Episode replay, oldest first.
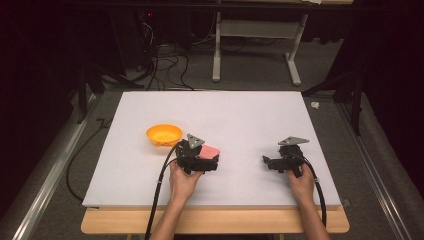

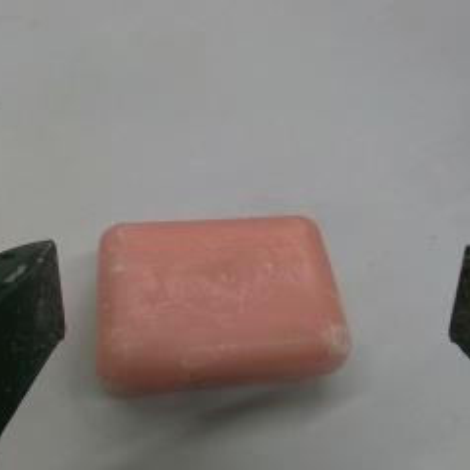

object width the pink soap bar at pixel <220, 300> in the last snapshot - 7cm.
